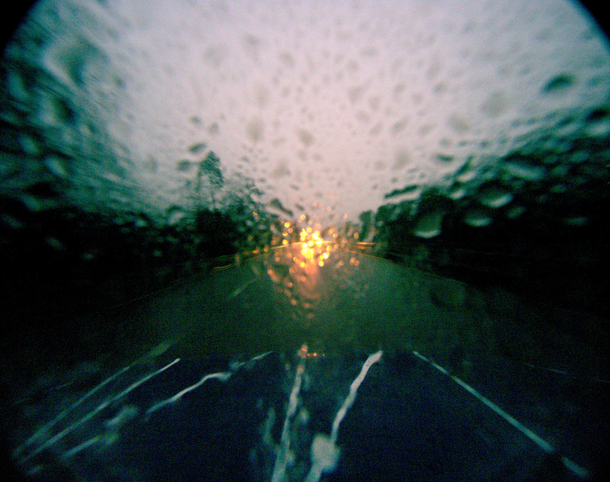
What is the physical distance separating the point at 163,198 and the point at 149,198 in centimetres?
1304

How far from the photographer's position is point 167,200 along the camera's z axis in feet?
86.9

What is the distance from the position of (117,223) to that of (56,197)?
3.44 metres

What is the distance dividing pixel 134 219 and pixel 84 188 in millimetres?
3072

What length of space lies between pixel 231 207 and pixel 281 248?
1289cm

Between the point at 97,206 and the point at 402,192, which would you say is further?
the point at 402,192

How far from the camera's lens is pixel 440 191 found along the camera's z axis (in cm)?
4118

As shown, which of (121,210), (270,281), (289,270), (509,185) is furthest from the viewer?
(509,185)

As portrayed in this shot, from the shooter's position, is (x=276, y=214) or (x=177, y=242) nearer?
(x=177, y=242)

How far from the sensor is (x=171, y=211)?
2769 centimetres

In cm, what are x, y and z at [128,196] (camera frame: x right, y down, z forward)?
(-1247, -327, 1505)

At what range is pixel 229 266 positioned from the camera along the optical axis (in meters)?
16.0

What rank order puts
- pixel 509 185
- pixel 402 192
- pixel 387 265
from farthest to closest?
pixel 402 192
pixel 509 185
pixel 387 265

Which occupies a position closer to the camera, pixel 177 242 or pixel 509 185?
pixel 177 242

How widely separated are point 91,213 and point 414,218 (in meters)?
60.3

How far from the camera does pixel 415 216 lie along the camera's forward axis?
5070cm

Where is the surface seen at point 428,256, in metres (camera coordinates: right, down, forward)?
(6.21, 0.66, 10.87)

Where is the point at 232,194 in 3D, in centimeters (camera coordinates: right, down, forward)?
(-1293, -852, 3740)

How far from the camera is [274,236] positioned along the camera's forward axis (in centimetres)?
6067

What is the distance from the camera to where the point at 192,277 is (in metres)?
11.1

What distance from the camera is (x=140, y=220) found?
16528 millimetres

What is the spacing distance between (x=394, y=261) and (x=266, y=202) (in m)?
70.6

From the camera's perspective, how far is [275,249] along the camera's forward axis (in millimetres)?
40705
